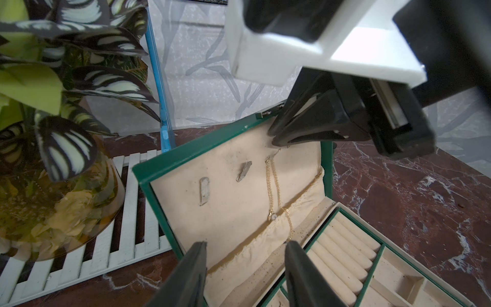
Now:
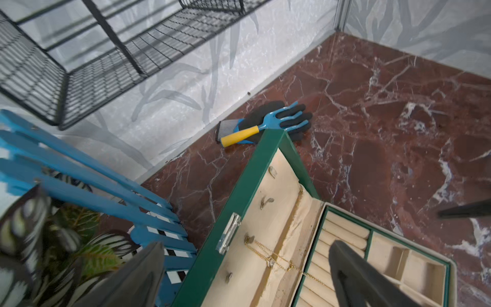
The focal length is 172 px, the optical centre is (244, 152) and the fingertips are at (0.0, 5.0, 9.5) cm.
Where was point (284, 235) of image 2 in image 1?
[294, 199]
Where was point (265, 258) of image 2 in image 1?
[270, 205]
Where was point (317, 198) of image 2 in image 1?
[330, 198]
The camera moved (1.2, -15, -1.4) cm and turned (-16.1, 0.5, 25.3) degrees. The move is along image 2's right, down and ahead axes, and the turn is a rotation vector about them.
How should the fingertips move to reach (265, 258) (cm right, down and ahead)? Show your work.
In image 1: (270, 205)
Lens distortion: small
With the camera's turn undone = (270, 205) rotated by (16.1, -0.5, -25.3) degrees = (277, 141)
Shift in y = 141 - 258 = -117 px
Pixels from centre = 141 - 152 = -11 px
Depth = (focal length * move down - pixels from centre * move ahead) / shift = (172 * (-15) - (-11) * (-1.4)) / (-117) = (-2580 - 15.4) / (-117) = -2595.4 / (-117) = 22.2 cm
Right of the camera ≈ 2.7 cm
Down from the camera ≈ 12.8 cm
From the fingertips = (right, down, depth) - fingertips = (2.7, 12.8, 22.2) - (0.0, 5.0, 9.5) = (2.7, 7.8, 12.7) cm
If I closed now, would that point be between the fingertips? no
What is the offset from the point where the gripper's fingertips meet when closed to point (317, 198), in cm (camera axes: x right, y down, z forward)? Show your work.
In image 1: (330, 198)
Lens distortion: small
With the camera's turn undone = (330, 198) rotated by (16.1, -0.5, -25.3) degrees = (329, 110)
Shift in y = 110 - 198 = -88 px
Pixels from centre = 110 - 152 = -42 px
Depth = (focal length * move down - pixels from centre * move ahead) / shift = (172 * (-15) - (-42) * (-1.4)) / (-88) = (-2580 - 58.8) / (-88) = -2638.8 / (-88) = 30.0 cm
Right of the camera ≈ 12.8 cm
Down from the camera ≈ 7.5 cm
From the fingertips = (right, down, depth) - fingertips = (12.8, 7.5, 30.0) - (0.0, 5.0, 9.5) = (12.8, 2.5, 20.5) cm
If I closed now, would that point be between the fingertips? no
